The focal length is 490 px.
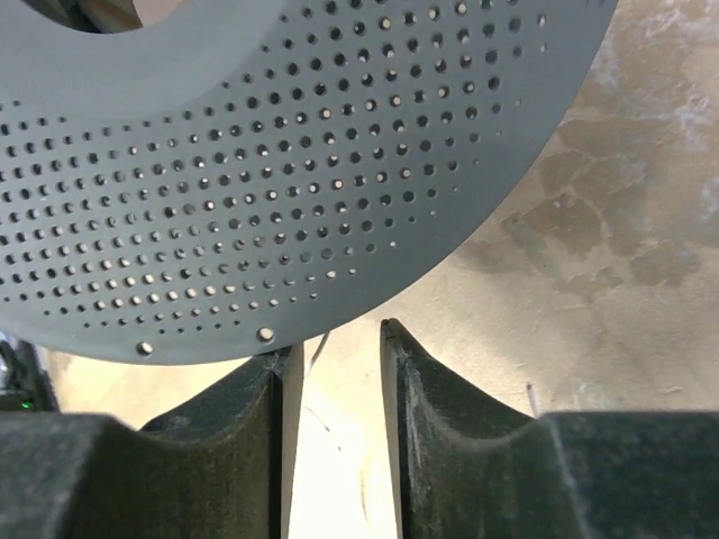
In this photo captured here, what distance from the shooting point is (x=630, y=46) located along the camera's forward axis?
0.604 feet

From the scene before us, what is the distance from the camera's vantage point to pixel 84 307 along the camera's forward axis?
11.2 centimetres

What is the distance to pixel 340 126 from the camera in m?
0.095

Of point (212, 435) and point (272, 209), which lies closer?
point (212, 435)

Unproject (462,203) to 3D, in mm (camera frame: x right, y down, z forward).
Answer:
(21, -13, 99)

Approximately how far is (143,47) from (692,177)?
17.1 cm

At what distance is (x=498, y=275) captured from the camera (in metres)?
0.205

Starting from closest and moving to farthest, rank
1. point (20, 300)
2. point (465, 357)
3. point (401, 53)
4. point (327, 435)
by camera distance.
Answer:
point (401, 53), point (20, 300), point (465, 357), point (327, 435)

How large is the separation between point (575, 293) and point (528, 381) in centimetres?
3.8

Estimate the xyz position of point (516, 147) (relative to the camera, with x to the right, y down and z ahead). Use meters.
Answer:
(0.030, -0.024, 0.095)

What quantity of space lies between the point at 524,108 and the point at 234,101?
0.055m

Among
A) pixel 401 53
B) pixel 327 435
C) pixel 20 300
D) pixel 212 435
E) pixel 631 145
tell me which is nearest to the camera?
pixel 212 435

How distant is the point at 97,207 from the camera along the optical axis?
10.3cm

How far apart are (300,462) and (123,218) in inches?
7.66

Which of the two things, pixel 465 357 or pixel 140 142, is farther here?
pixel 465 357

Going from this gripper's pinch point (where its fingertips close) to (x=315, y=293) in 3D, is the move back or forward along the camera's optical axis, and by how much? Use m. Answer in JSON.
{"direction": "back", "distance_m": 0.042}

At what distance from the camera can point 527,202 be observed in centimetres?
20.1

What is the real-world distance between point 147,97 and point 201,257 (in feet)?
0.111

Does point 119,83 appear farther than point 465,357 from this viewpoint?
No

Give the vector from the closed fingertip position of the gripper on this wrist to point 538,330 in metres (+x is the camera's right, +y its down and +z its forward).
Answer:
(0.075, 0.006, 0.041)

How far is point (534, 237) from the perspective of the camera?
0.197 meters

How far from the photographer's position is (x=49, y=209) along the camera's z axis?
0.347ft

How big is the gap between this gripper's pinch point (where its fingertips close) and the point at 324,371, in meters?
0.115

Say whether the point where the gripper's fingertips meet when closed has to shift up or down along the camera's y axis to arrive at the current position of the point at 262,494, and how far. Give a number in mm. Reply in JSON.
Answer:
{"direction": "down", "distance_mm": 23}

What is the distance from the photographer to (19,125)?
9.9cm

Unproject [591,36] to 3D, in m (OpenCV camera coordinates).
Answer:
(0.042, -0.042, 0.089)
